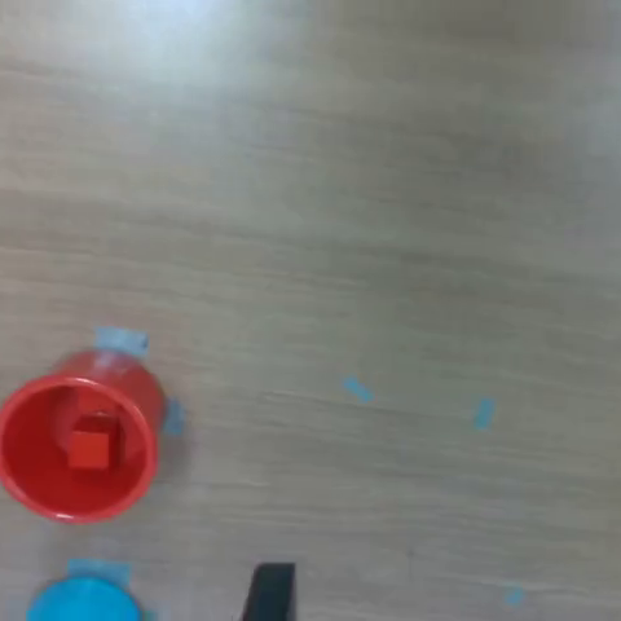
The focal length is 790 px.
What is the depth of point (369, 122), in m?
0.497
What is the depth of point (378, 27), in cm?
48.0
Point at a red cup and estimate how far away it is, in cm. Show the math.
Position in the image: (74, 434)
Edges: (64, 520), (87, 351)
Size in the image = √((87 - 64)² + (520 - 351)²) = 171 px
Physical size ≈ 10.5 cm
Depth = focal length × physical size / size in the image = 790 × 10.5 / 171 = 48.5 cm
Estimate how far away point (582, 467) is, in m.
0.577
